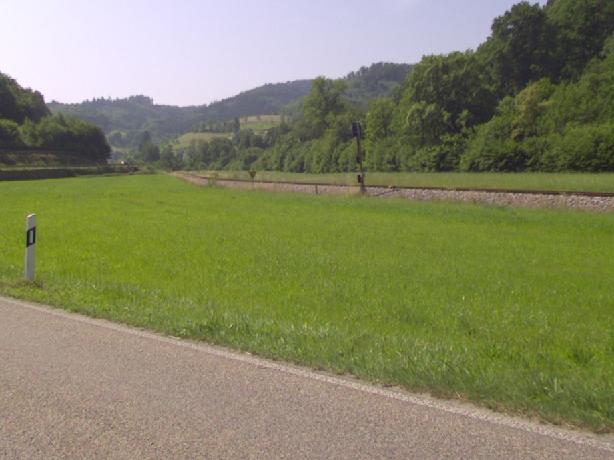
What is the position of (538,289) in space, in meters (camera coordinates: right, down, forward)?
(3.52, 0.87, 10.35)

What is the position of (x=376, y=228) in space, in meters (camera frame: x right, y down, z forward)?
(2.27, -0.08, 22.02)

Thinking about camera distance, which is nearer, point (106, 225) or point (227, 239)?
point (227, 239)

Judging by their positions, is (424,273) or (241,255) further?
(241,255)

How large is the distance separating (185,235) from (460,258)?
387 inches

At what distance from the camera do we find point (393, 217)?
25941 mm

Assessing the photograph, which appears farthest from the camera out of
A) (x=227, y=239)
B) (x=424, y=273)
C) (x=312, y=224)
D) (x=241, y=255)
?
(x=312, y=224)

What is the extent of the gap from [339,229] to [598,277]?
35.1 ft

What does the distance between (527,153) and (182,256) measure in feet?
218

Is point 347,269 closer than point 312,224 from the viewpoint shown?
Yes

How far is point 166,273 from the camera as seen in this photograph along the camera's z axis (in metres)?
13.4

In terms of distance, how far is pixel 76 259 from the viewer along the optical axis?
52.7 feet

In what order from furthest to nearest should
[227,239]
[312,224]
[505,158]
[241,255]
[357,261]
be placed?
[505,158]
[312,224]
[227,239]
[241,255]
[357,261]

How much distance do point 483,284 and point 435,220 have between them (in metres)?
13.0

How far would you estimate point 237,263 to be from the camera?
14.4 meters

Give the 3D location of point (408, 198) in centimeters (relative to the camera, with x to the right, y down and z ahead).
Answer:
(600, -186, 3963)

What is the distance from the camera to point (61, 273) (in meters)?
13.3

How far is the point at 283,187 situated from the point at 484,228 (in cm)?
4039

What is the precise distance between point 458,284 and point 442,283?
272 mm

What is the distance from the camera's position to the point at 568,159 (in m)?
69.5

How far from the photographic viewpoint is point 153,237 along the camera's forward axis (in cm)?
2085

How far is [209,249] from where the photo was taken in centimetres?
1713

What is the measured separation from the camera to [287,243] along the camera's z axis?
57.0 feet
